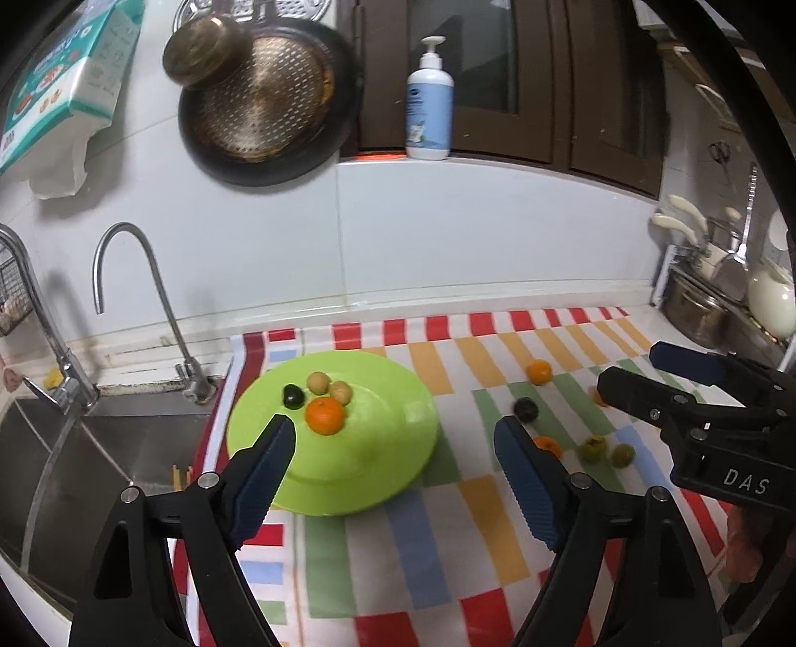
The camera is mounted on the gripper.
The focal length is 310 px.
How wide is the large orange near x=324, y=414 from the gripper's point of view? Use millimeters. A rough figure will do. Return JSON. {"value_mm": 40}
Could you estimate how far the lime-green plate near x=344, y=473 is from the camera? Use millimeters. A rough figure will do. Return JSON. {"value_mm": 259}
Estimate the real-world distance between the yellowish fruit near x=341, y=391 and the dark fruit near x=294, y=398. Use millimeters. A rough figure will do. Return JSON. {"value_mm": 53}
